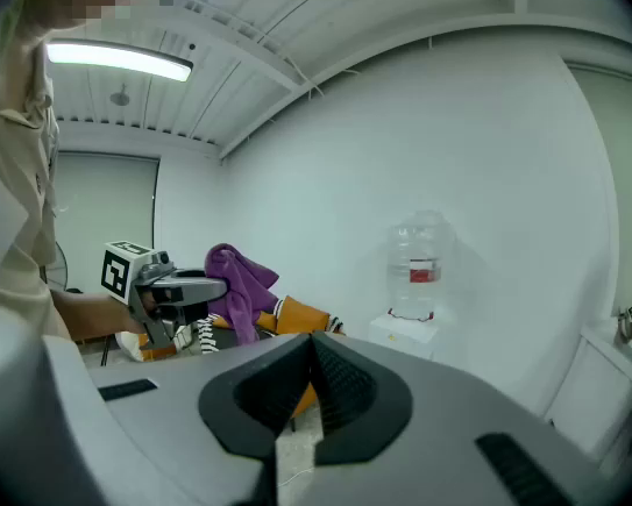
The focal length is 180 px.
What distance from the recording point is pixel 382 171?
109.1cm

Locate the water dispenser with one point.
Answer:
(404, 335)

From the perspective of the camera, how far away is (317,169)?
1.433 metres

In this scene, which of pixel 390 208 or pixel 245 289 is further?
pixel 390 208

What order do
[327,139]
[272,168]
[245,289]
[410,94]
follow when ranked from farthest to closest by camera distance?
[272,168], [327,139], [410,94], [245,289]

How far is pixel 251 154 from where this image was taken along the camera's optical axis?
2.078 m

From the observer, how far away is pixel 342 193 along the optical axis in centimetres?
129.2

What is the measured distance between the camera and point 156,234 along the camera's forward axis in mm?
1922

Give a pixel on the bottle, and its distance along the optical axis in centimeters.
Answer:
(419, 242), 69.9 centimeters

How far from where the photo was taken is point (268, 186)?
1.859 metres

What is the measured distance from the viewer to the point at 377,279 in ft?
3.771

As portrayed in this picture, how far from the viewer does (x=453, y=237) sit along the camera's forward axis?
85.2cm

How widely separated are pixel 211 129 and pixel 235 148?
1.564 feet

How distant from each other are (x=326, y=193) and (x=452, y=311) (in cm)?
121.6

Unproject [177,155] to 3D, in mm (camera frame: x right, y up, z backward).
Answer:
(-2083, 1452, -2038)

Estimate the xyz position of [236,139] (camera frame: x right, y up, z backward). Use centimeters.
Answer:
(-109.9, 157.0, -205.9)

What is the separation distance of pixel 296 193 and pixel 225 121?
1617mm

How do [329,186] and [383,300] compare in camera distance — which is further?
[329,186]

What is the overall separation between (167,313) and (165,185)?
9.239 feet
